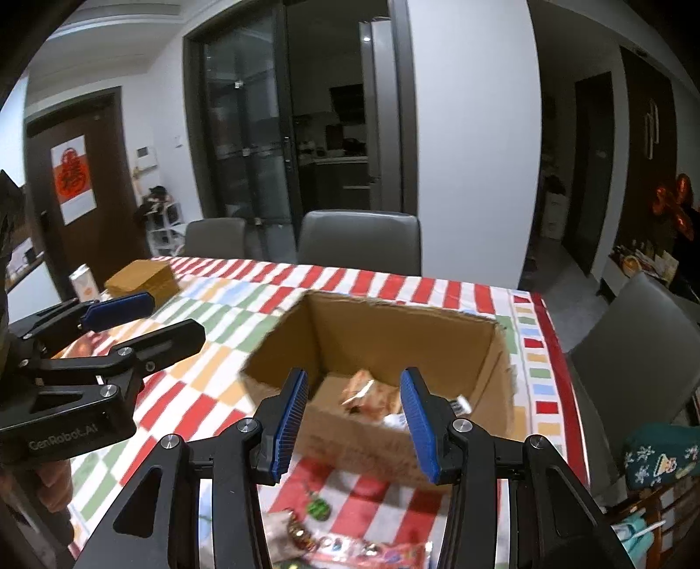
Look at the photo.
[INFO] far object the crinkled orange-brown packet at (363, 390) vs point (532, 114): point (532, 114)
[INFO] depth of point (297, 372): 11.4 centimeters
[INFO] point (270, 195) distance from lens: 162.9 centimeters
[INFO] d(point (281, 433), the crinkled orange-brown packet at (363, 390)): 25.7 centimeters
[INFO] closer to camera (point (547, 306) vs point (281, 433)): point (281, 433)
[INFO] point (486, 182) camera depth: 105.6 centimeters
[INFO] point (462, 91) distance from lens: 84.6 centimeters
